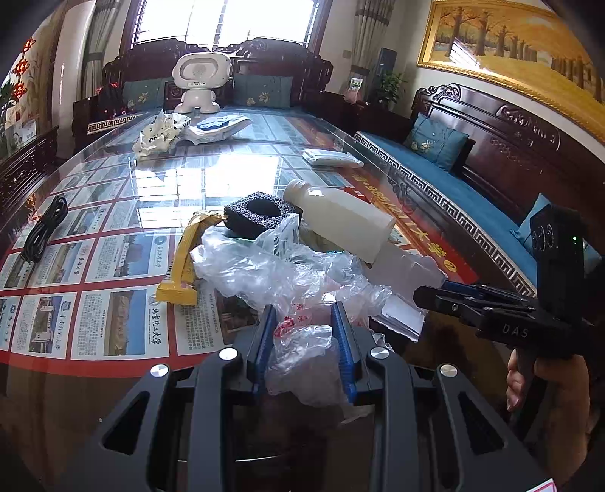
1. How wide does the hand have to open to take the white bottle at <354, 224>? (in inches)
2.3 inches
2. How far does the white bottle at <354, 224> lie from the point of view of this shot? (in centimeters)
23.1 centimeters
